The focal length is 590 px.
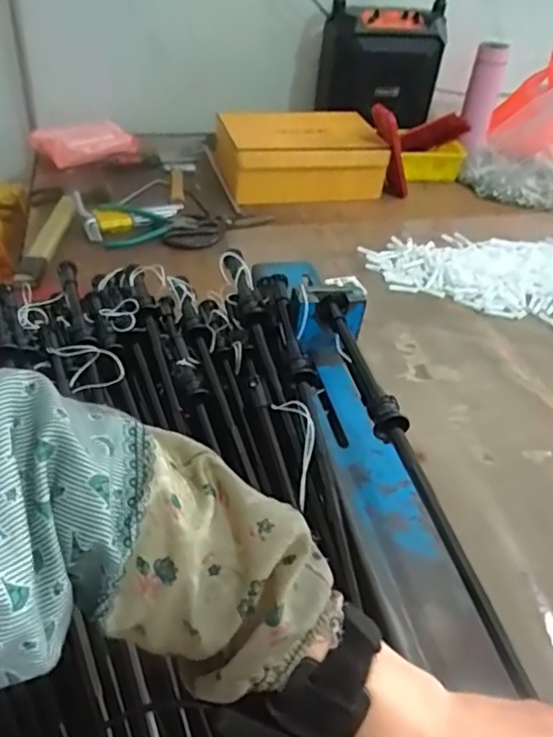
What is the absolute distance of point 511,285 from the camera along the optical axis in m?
0.862

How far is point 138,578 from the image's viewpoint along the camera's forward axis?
0.801 ft

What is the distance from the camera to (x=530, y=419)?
691 millimetres

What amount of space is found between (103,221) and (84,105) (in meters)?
0.412

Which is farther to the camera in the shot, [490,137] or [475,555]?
[490,137]

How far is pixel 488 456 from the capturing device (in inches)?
25.29

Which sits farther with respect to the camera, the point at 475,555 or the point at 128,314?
the point at 128,314

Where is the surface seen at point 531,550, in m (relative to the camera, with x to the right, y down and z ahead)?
(0.239, 0.171, 0.558)

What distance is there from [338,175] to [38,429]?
0.917 m

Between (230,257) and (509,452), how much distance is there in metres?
0.372

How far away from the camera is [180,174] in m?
1.058

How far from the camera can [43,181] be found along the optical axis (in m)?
1.068

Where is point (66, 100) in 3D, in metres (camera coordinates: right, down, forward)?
(-0.406, -0.517, 1.138)

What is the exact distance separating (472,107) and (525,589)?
94.2 centimetres

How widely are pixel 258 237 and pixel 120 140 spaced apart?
35.2cm

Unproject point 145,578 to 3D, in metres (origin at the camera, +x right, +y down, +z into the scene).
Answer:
(-0.055, 0.088, 0.245)

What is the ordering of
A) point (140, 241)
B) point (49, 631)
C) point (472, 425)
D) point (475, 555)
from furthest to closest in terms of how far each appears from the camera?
point (140, 241), point (472, 425), point (475, 555), point (49, 631)

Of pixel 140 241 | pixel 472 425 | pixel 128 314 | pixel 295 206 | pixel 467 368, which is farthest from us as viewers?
pixel 295 206

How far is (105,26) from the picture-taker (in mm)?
1059

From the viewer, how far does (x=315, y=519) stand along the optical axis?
46.6cm

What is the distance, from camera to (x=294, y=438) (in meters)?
0.507

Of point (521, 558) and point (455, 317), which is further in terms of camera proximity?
point (455, 317)

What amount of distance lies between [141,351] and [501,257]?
575mm
